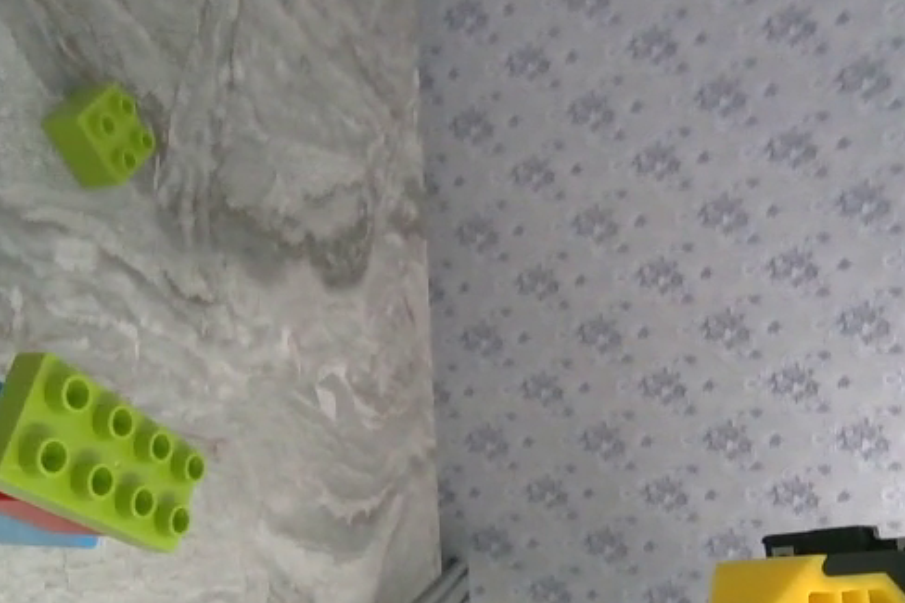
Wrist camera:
With the camera held level facing north, which way from centre lies the loose lime four-stud brick at pixel [101, 132], west or east? Return JSON.
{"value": "west"}

If the camera's far clipping plane were pulled steadily inward, which of the loose lime four-stud brick at pixel [101, 132] or the lime eight-stud brick at pixel [86, 453] would get clipped first? Return JSON.
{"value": "the loose lime four-stud brick"}

Were the two exactly the same model, which would appear bigger in this gripper's view, the lime eight-stud brick at pixel [86, 453] or the loose lime four-stud brick at pixel [101, 132]? Return JSON.
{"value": "the lime eight-stud brick"}

